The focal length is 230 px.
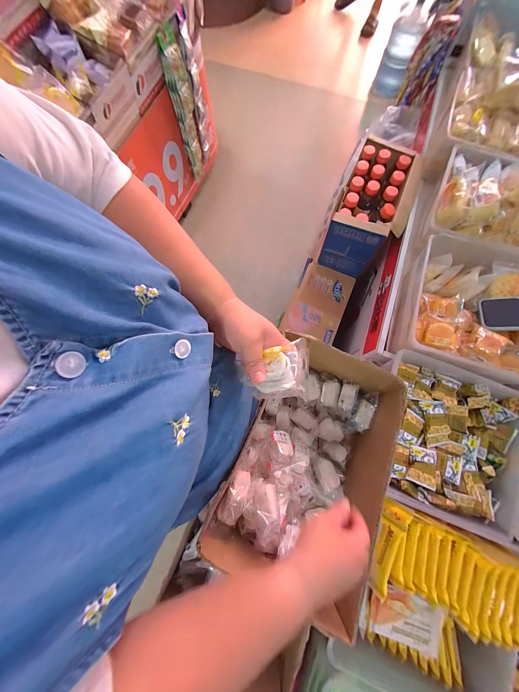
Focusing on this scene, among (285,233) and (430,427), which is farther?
(285,233)

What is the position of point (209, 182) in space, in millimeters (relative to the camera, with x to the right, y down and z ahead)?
(-351, -1142, 1616)

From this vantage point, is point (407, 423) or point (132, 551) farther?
point (407, 423)

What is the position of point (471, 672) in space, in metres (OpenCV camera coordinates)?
(0.404, 0.623, 0.440)

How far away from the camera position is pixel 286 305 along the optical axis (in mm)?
893

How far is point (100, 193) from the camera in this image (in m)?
0.233

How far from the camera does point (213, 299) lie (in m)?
0.283

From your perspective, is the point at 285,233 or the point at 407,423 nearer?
the point at 407,423

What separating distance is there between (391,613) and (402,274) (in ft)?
2.459

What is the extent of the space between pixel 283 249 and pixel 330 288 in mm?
817

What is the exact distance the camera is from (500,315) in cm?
53.0

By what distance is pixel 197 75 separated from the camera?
1.070 m

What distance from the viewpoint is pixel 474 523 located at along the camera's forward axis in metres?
0.461

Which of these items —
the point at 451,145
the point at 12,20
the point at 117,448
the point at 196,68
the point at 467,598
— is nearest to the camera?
the point at 117,448

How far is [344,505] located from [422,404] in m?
0.315

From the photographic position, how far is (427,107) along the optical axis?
94.4cm

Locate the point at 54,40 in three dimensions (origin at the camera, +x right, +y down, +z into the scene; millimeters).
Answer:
(-675, -1004, 759)

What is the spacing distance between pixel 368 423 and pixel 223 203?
1.763m

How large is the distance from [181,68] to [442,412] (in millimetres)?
1581

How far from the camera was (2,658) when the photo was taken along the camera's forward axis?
4.10 inches

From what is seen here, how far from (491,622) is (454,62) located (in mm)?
1684

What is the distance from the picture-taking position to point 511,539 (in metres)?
0.441

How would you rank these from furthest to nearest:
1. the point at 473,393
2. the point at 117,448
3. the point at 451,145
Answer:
the point at 451,145 → the point at 473,393 → the point at 117,448
